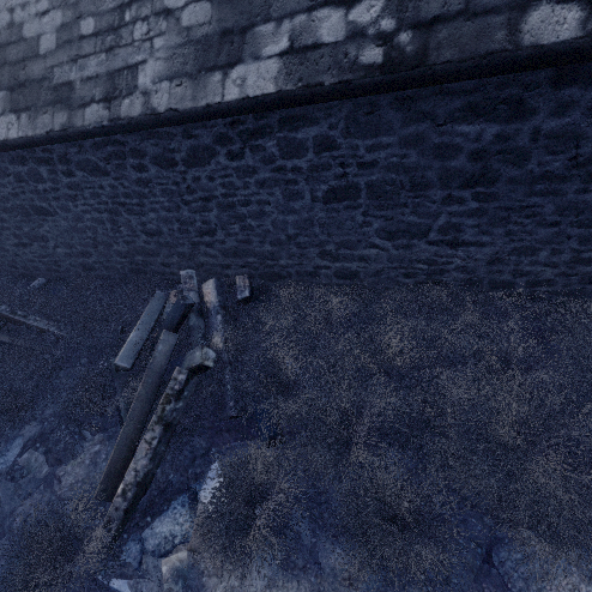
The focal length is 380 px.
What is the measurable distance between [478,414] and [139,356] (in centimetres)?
398

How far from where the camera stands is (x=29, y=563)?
11.5 feet

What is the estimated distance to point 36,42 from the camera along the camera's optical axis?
4366 millimetres

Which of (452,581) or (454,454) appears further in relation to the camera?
(454,454)

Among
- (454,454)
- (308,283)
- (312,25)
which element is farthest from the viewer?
(308,283)

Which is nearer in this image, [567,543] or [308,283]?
[567,543]

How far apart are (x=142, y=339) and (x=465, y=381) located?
3.89 metres

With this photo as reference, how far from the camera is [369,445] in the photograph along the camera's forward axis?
3.79m

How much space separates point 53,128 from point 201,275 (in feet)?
8.65

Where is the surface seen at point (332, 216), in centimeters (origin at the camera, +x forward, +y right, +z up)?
(441, 40, 91)

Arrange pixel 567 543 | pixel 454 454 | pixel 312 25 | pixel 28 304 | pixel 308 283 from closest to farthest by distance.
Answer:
1. pixel 567 543
2. pixel 312 25
3. pixel 454 454
4. pixel 308 283
5. pixel 28 304

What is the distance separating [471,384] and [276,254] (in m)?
2.70

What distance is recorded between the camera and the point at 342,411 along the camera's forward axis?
4.09m

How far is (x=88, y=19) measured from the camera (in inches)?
162

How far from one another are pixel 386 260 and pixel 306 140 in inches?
67.6

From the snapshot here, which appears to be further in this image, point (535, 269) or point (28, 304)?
point (28, 304)

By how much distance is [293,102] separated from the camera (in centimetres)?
339

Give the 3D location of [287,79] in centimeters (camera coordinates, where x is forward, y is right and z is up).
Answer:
(331, -9, 186)

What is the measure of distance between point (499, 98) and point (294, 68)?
167 centimetres

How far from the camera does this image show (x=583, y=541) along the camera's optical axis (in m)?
3.04

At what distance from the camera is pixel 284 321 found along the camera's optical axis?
193 inches

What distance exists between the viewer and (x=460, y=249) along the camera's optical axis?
4.32m

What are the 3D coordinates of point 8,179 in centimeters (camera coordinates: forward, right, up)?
(534, -425, 173)
